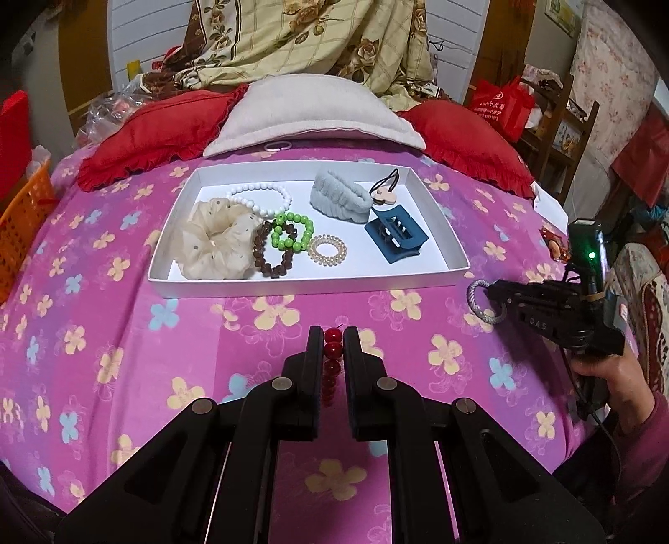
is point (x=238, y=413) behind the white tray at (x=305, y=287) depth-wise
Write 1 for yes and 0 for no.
0

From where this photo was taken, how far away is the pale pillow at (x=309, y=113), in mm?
Estimated at 401 mm.

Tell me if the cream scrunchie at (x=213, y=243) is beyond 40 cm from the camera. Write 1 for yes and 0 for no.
0

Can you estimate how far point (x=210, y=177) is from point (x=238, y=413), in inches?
I'd say 14.3 in.

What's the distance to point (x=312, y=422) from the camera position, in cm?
The depth is 6.7 cm.

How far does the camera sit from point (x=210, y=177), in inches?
It's 13.3 in away.

